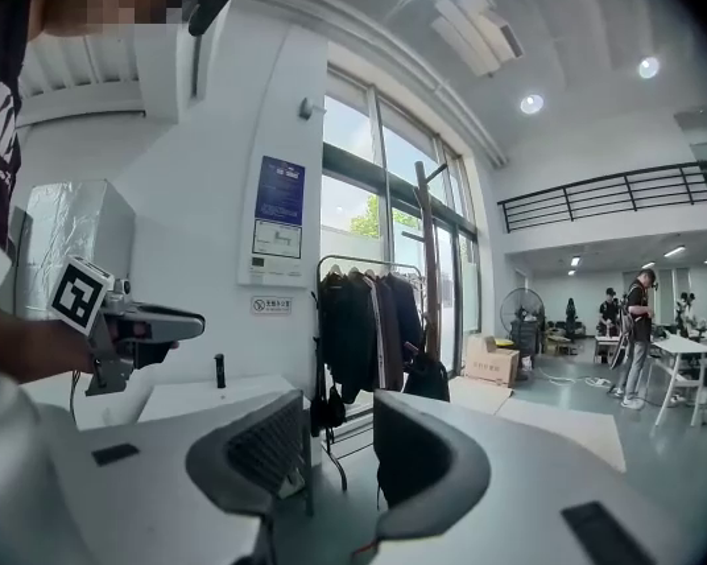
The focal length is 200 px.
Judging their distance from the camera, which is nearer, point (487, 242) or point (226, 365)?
point (226, 365)

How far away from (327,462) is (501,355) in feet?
8.655

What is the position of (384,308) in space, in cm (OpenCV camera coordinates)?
(20.1, 16.5, 127.2)

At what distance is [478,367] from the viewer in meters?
2.631

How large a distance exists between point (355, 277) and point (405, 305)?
15.50 inches

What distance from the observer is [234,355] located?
3.123 ft

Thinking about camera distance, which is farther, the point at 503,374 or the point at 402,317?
the point at 503,374

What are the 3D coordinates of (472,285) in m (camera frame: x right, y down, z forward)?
(2.289, 0.041, 3.540)

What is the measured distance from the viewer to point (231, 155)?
1.014m

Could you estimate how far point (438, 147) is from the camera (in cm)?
350.2

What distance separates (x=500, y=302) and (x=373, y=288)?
12.286 feet

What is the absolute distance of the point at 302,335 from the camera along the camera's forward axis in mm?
1181

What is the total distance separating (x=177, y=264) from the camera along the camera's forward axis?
83.4 centimetres

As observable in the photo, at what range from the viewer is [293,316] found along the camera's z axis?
1.167m

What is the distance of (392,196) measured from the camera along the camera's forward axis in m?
2.275

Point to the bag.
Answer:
[425, 378]

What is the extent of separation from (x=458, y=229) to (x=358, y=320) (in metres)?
3.087

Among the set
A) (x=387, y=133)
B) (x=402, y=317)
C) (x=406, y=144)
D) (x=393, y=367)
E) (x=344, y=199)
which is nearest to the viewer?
(x=393, y=367)
